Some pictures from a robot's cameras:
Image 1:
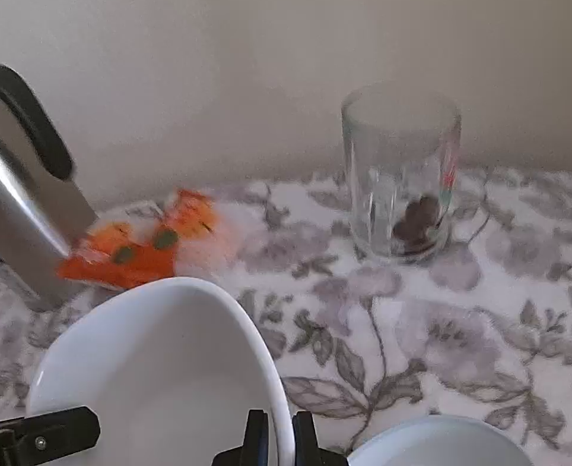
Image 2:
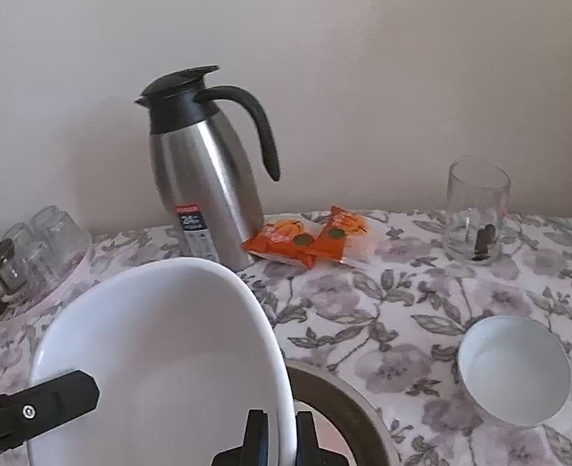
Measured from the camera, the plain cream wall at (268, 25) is forty-seven centimetres away.
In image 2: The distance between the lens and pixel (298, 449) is nine centimetres.
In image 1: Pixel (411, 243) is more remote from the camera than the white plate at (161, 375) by eleven centimetres.
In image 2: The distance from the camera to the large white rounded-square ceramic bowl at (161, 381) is fifteen centimetres.
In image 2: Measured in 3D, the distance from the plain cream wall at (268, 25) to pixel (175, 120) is twenty-one centimetres.
